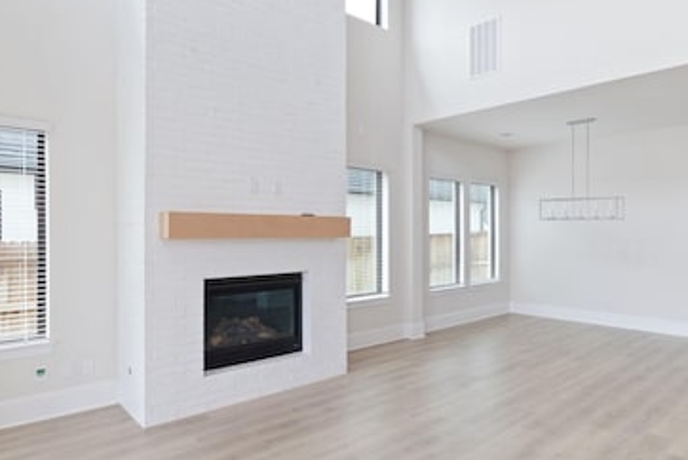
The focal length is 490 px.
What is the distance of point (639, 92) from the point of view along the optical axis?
4.88m

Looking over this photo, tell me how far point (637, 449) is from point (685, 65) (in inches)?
124

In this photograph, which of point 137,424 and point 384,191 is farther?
point 384,191

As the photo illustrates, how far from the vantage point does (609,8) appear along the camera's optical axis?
449 cm

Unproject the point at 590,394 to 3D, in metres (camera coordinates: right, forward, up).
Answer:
(2.14, 4.15, -1.43)

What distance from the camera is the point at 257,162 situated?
4.34 metres

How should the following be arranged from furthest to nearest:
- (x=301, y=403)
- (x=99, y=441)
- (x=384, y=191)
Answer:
1. (x=384, y=191)
2. (x=301, y=403)
3. (x=99, y=441)

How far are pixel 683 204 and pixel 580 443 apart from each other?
4708mm

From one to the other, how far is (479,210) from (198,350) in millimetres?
5410

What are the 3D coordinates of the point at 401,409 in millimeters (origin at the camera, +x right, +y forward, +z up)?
(473, 3906, -1435)

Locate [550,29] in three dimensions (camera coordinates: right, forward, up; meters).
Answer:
(2.12, 4.94, 2.05)

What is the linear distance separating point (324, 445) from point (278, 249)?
5.86ft

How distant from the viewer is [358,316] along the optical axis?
235 inches

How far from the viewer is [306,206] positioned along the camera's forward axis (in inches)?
184

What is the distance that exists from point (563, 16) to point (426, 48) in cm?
181

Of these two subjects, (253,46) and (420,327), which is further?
(420,327)

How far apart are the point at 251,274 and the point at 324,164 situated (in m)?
1.29

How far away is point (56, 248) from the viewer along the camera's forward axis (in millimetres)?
3938

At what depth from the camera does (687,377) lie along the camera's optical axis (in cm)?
457

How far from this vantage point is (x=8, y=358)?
12.3 ft

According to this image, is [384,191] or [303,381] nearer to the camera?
[303,381]

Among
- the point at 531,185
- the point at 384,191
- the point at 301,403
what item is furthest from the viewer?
the point at 531,185

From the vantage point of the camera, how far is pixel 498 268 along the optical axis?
26.7ft
